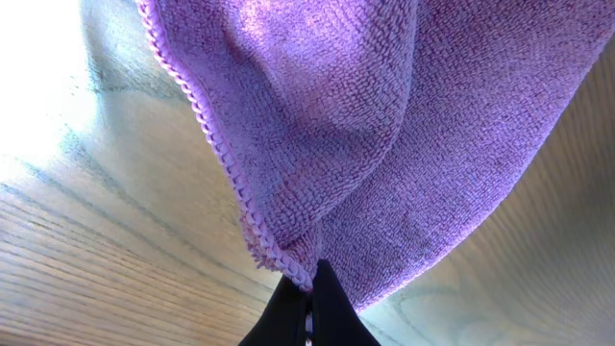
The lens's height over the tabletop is 11.6cm.
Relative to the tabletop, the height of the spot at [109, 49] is 0.0cm.
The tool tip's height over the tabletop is 6.1cm.
